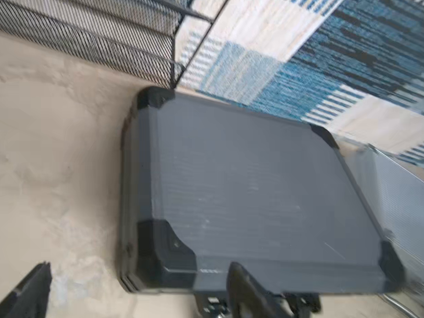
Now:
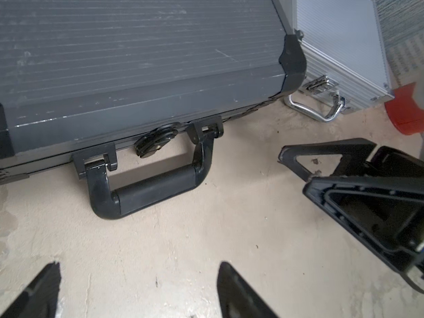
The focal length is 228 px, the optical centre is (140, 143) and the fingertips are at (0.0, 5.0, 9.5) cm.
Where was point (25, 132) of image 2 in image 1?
[204, 276]
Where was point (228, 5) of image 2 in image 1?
[327, 206]
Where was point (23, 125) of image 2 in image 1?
[204, 270]
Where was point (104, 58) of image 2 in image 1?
[248, 233]
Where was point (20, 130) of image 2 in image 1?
[203, 273]
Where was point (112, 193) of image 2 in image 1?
out of view
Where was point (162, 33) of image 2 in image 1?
[285, 220]
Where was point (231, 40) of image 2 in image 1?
[333, 236]
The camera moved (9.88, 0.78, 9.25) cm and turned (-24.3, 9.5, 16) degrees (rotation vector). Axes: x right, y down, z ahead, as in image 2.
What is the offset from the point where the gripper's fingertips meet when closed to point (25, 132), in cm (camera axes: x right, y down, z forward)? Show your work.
Match in image 1: (204, 276)
Lens distortion: small
Without the rotation = (204, 276) rotated by (24.3, -9.5, -16) degrees = (176, 152)
Shift in x = 176 − 25 = 151 px
Pixels from centre = 176 − 140 = 36 px
Depth = (focal length × move right − pixels from centre × move ahead) / shift = (228 × 9.88 − 36 × 9.25) / 151 = (2252.64 − 333) / 151 = 1919.64 / 151 = 12.7 cm
Right of the camera = (x − centre x) × depth / focal length = (25 − 140) × 12.7 / 228 = -6.4 cm
Down from the camera = (y − centre y) × depth / focal length = (132 − 143) × 12.7 / 228 = -0.6 cm
Offset = (right, down, depth) − fingertips = (-6.4, -0.6, 12.7) − (0.0, 5.0, 9.5) = (-6.4, -5.6, 3.2) cm
Is that point where the fingertips would close? no
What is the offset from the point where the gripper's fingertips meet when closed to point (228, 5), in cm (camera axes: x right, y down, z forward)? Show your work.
Match in image 1: (327, 206)
Lens distortion: small, but non-square pixels can throw off triangulation
Depth ≈ 22.0 cm
Right of the camera ≈ 8.5 cm
Down from the camera ≈ -12.4 cm
Offset = (right, down, depth) − fingertips = (8.5, -12.4, 22.0) − (0.0, 5.0, 9.5) = (8.5, -17.4, 12.5) cm
Is that point where the fingertips would close? no
